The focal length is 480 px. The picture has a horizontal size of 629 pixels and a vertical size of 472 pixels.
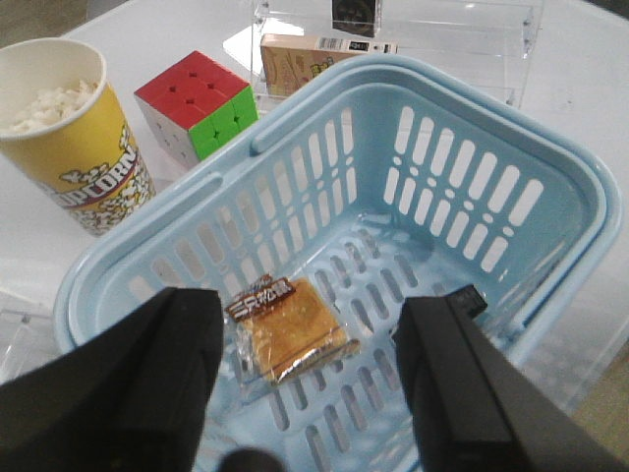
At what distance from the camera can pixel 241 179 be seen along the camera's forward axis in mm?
344

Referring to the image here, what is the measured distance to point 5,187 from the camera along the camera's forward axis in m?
0.568

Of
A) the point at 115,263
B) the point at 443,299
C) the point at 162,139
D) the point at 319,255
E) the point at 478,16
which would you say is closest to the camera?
the point at 443,299

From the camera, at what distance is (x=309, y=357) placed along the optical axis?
38.8 centimetres

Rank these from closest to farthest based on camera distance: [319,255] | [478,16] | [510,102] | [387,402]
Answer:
[387,402] < [319,255] < [510,102] < [478,16]

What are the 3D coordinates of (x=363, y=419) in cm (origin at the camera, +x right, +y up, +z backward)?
(4.0, -17.0, -40.1)

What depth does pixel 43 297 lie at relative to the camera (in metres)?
0.488

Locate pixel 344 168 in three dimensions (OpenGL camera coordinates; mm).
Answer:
(27, 42, -445)

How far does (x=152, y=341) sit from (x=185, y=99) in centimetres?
44.0

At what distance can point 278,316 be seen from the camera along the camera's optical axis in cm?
40.8

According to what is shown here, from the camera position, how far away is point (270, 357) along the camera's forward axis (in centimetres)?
38.6

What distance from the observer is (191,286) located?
0.370 metres

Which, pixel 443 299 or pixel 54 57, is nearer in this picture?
pixel 443 299

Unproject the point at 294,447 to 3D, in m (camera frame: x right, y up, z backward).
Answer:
(-0.017, -0.189, -0.392)

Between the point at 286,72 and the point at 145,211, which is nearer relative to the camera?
the point at 145,211

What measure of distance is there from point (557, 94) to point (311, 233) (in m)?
0.368

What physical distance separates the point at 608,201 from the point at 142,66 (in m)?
0.598

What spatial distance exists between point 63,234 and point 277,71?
0.302 meters

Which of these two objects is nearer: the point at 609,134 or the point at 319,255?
the point at 319,255

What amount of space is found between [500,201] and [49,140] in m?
0.382

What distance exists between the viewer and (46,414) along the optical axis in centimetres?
6.8

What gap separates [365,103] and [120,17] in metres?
0.524

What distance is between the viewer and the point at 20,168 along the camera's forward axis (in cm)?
41.2
